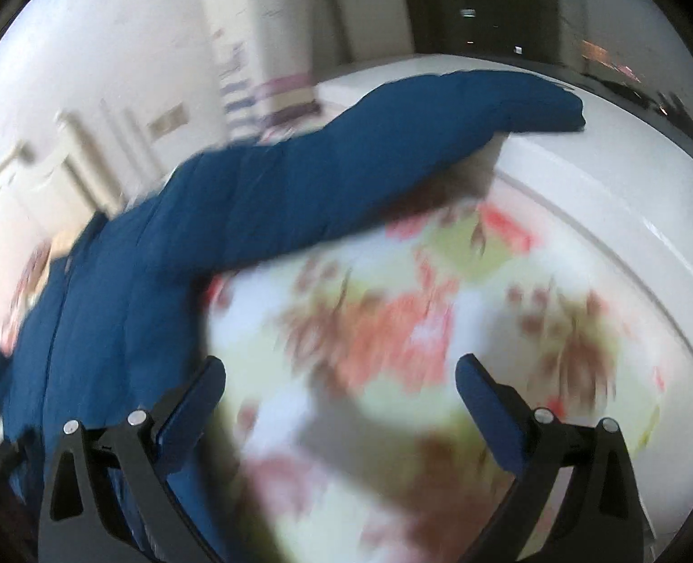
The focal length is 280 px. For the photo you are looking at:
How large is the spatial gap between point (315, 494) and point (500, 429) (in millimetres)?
102

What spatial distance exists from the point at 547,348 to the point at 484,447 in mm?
72

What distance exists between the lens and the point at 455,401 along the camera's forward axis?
0.134m

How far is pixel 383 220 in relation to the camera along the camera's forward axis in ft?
0.769

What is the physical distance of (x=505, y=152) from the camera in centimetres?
18.1

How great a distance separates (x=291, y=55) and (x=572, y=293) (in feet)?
1.551

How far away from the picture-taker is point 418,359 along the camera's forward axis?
0.154 metres

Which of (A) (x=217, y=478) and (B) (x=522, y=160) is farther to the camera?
(B) (x=522, y=160)

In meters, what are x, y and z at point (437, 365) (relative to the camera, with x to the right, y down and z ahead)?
(0.052, 0.048, 0.149)

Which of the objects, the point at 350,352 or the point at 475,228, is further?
the point at 475,228

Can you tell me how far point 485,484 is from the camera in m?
0.101

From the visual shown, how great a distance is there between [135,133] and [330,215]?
3.694 ft

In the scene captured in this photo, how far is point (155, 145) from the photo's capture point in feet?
2.766

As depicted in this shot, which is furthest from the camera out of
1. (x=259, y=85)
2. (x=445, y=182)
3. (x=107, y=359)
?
(x=259, y=85)

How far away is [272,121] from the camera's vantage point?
0.418 metres

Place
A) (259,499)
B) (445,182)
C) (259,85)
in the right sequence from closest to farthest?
1. (259,499)
2. (445,182)
3. (259,85)

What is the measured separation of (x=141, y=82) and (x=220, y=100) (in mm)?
361

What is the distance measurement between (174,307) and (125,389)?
0.259ft

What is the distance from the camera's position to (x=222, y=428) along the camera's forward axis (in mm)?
145

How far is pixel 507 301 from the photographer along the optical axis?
0.163m

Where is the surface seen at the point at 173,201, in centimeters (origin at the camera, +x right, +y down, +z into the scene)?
(-17.4, -8.1, 23.5)

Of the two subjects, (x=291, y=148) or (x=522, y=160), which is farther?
(x=291, y=148)

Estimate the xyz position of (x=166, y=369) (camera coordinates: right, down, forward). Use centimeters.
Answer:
(-12.4, 6.1, 15.7)
